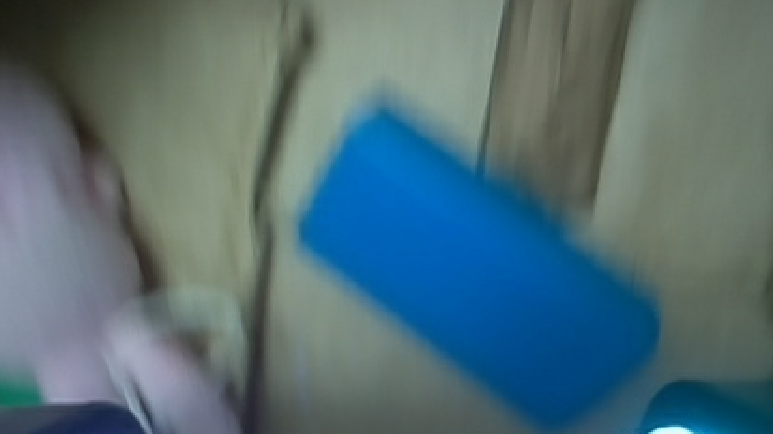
In the real world, how wide is the blue block? (Unit: cm)
=> about 3.0 cm
How far is the blue block from where the picture was taken? (Unit: cm)
=> about 10.3 cm
What length does the blue block have? (Unit: cm)
=> about 6.0 cm
